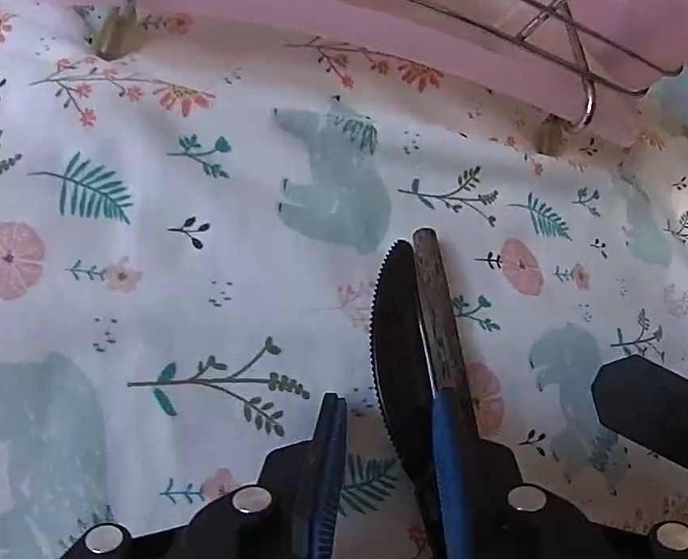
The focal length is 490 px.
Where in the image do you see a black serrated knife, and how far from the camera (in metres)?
[398,329], 0.138 metres

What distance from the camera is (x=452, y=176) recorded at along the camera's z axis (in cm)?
17.4

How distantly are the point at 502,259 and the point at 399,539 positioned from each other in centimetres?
10.2

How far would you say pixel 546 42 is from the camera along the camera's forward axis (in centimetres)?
16.9

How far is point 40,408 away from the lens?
9.9cm

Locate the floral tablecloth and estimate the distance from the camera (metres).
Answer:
(66,199), 0.119 metres

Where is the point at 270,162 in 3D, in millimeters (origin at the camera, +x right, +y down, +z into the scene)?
(-22, -35, 144)

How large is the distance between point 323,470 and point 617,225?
0.19 metres

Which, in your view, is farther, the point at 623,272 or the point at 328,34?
the point at 623,272

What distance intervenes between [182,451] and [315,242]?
6.9cm

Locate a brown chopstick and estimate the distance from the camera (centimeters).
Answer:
(435, 303), 14.3 centimeters

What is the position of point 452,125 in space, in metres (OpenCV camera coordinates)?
(0.042, -0.061, 0.183)

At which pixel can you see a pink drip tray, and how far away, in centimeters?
[307, 0], 13.6 centimeters

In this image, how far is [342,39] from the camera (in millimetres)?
146

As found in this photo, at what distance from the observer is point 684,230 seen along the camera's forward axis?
23.6 centimetres

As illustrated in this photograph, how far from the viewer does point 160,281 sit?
122 millimetres

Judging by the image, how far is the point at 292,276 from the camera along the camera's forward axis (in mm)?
137

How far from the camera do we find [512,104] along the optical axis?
20.3 centimetres

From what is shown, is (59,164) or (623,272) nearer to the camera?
(59,164)

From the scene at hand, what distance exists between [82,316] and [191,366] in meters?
0.03
